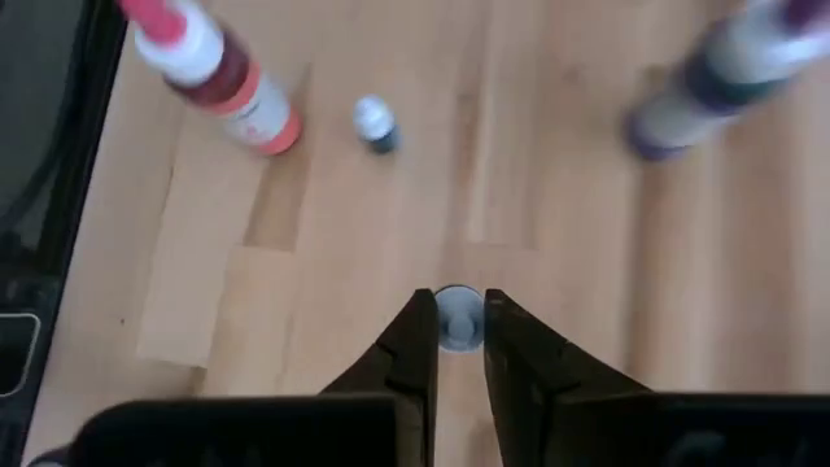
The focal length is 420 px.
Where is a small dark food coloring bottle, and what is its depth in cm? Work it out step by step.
Pixel: (376, 125)
Edges: (356, 131), (393, 118)
Apparent size = √((393 - 356)² + (131 - 118)²) = 39 px
True size ≈ 1.9 cm
Depth = focal length × true size / apparent size = 420 × 1.9 / 39 = 20.5 cm
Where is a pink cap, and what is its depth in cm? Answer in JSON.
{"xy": [162, 23], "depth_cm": 14.3}
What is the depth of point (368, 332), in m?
0.226
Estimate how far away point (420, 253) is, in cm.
23.0
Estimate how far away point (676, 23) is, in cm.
23.7
